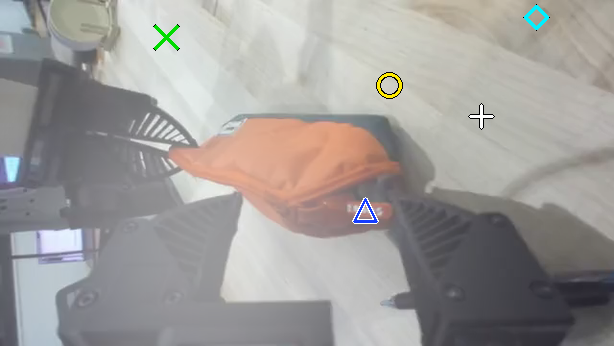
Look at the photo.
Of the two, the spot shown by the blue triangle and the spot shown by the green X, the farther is the spot shown by the green X.
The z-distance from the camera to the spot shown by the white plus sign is 20.2 centimeters.
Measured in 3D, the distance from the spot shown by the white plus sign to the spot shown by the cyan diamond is 5.5 centimeters.
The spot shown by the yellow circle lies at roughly 24.8 centimeters from the camera.
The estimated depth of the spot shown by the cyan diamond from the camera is 17.7 centimeters.
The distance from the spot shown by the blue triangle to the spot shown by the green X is 51.8 centimeters.
